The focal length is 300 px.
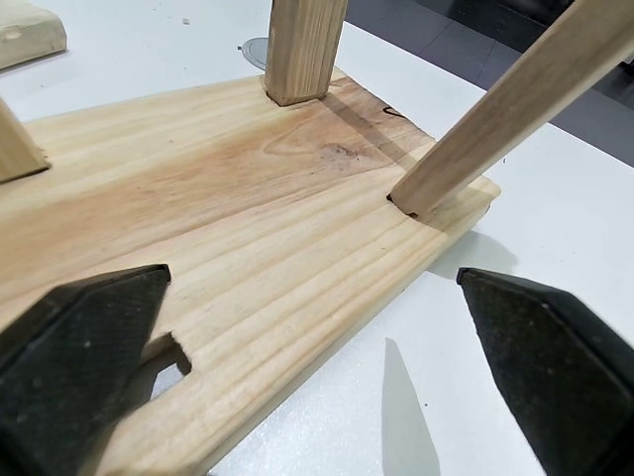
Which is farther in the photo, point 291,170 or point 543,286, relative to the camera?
point 291,170

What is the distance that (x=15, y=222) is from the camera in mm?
105

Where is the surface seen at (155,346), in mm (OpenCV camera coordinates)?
(-49, 28, 92)

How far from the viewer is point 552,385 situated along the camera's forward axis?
61 millimetres

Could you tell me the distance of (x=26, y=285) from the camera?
0.311 ft

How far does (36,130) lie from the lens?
12.9 centimetres

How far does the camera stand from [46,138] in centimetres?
12.8

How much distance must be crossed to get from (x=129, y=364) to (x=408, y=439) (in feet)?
0.31

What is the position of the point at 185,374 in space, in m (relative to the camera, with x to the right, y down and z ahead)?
(-0.039, 0.036, 0.092)

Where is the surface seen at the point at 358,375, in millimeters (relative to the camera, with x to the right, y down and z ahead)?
(16, 46, 115)

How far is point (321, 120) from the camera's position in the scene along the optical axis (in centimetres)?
17.6

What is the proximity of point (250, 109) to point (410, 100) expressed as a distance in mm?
149

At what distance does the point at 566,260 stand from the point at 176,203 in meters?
0.21

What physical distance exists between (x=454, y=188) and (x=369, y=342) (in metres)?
0.07

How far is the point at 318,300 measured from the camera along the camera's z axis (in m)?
0.11

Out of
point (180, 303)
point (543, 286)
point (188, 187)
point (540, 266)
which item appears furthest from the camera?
point (540, 266)

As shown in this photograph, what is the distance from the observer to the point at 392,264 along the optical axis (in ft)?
0.41

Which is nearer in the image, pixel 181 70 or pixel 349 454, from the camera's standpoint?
pixel 349 454

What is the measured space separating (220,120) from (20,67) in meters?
0.13

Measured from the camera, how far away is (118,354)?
0.07 meters

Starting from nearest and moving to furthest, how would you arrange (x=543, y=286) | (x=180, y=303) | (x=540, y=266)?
1. (x=543, y=286)
2. (x=180, y=303)
3. (x=540, y=266)

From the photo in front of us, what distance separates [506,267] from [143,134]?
19.7 cm

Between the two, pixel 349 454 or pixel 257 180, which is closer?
pixel 349 454
